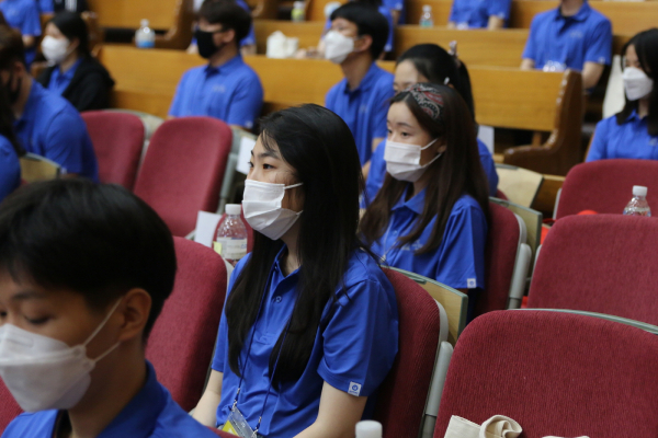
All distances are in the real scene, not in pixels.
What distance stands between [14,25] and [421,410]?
21.0ft

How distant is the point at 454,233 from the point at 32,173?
1.83 m

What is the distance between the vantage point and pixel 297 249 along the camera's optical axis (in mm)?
1540

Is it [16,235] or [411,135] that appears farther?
[411,135]

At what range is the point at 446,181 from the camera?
2.19 metres

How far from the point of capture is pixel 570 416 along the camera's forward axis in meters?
1.28

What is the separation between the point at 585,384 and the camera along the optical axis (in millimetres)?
1274

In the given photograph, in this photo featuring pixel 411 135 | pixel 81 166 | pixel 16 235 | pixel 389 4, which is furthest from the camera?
pixel 389 4

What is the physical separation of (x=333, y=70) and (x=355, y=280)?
129 inches

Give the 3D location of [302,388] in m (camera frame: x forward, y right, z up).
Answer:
(1.45, -0.05, -0.34)

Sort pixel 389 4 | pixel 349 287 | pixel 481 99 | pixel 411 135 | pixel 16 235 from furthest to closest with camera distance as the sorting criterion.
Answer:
pixel 389 4 > pixel 481 99 > pixel 411 135 > pixel 349 287 > pixel 16 235

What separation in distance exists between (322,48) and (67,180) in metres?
4.27

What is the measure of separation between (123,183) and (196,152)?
525 mm

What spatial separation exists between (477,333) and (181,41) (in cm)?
557

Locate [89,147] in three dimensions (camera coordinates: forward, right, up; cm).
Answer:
(341, -114, 34)

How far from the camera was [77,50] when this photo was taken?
15.5ft

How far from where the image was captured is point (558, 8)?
473 cm

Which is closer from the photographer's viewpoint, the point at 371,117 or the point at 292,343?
the point at 292,343

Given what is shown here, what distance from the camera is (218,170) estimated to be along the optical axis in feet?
10.2

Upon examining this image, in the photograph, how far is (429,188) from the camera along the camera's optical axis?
88.1 inches

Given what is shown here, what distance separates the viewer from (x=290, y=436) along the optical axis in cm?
144

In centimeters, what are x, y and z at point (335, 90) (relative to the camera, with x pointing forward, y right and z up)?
(394, 3, 71)

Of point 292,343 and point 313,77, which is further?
point 313,77
